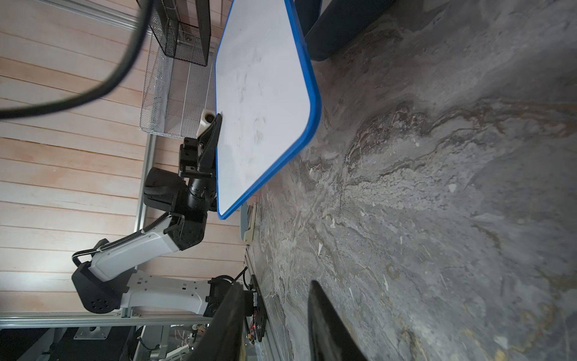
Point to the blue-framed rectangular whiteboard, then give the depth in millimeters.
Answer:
(262,93), 174 millimeters

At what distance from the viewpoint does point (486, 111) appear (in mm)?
136

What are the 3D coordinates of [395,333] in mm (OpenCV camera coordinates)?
(105, 128, 178)

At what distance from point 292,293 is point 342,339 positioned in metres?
0.373

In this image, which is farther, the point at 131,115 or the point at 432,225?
the point at 131,115

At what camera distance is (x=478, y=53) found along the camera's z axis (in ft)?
0.476

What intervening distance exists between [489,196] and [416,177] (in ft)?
0.172

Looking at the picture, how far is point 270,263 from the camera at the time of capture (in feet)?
1.840

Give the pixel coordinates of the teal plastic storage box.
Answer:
(337, 25)

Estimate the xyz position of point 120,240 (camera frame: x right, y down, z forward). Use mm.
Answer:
(-326, 122, 421)

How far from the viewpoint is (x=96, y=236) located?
2.441 feet

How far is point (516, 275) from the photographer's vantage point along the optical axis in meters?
0.113

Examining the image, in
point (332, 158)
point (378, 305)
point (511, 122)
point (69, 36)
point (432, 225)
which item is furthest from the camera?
point (69, 36)

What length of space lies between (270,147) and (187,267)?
2.881ft

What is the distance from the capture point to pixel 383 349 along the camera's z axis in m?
0.187

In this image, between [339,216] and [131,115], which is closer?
[339,216]

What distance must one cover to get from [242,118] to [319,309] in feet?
0.623

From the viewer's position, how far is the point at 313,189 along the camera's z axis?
36.9 cm

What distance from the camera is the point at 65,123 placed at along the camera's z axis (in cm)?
68.8
